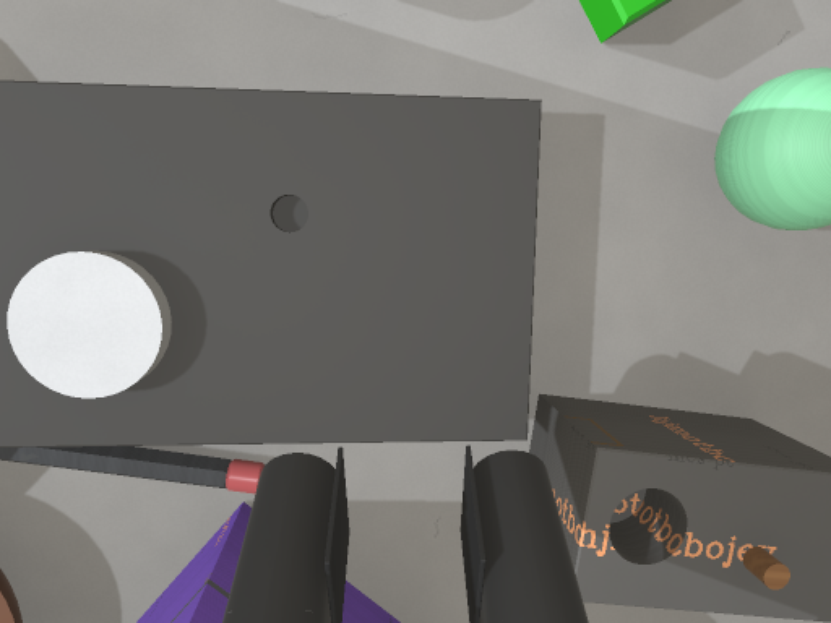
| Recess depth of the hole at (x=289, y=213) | 0.2 inches |
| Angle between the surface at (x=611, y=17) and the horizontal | 89 degrees |
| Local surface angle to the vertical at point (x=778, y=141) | 40 degrees |
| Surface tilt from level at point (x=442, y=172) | 0 degrees |
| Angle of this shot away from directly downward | 9 degrees |
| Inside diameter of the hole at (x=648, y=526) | 0.8 inches |
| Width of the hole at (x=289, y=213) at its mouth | 0.4 inches |
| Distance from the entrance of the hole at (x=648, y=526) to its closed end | 0.9 inches |
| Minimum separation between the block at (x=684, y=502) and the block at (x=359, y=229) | 0.3 inches |
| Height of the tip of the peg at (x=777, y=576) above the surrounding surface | 0.3 inches |
